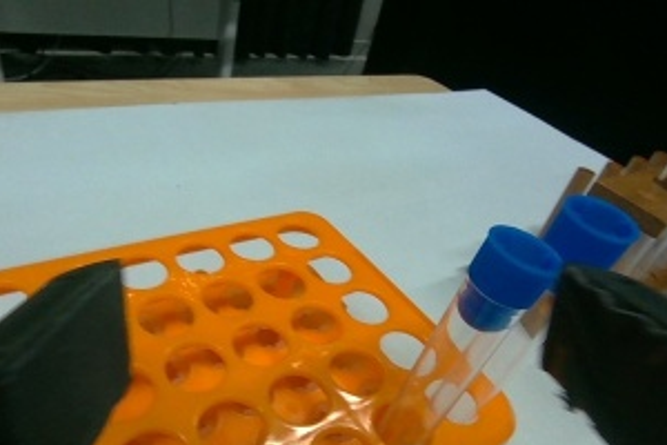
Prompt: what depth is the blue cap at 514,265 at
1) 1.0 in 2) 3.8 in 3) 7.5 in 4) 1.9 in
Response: 2

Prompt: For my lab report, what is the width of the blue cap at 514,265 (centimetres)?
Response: 1.4 cm

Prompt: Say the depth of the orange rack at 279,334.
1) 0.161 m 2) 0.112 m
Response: 1

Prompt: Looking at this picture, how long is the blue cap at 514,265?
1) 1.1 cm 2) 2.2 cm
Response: 2

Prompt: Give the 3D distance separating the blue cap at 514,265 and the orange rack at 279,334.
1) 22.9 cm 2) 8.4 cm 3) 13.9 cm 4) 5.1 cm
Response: 2

